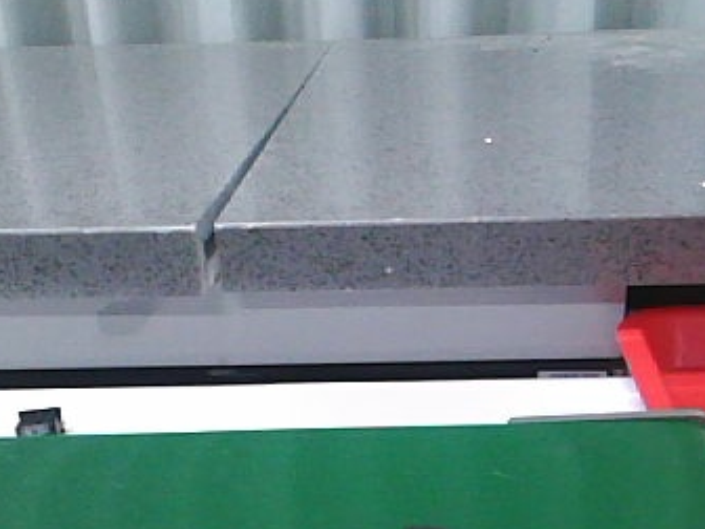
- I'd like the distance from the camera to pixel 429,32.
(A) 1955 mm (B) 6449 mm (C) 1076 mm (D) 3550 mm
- C
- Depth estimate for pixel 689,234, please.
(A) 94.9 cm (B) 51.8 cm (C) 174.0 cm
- B
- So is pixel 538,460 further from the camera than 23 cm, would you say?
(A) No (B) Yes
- B
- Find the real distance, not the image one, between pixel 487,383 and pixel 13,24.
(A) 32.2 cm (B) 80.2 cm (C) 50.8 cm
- B
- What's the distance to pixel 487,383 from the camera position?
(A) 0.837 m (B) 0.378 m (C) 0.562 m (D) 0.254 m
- C
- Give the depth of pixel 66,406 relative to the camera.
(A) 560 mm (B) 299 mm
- A
